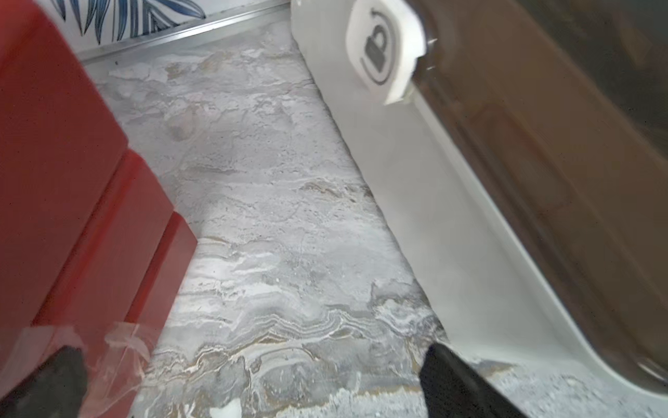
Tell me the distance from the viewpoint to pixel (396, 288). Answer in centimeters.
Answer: Maybe 28.7 cm.
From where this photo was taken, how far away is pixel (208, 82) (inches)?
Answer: Its depth is about 12.5 in.
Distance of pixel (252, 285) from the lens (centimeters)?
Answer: Roughly 26.6 cm from the viewpoint.
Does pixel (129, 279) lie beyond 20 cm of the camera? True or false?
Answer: false
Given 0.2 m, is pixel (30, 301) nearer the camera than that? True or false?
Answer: true
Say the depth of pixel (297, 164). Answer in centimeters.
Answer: I'd estimate 30.4 cm.
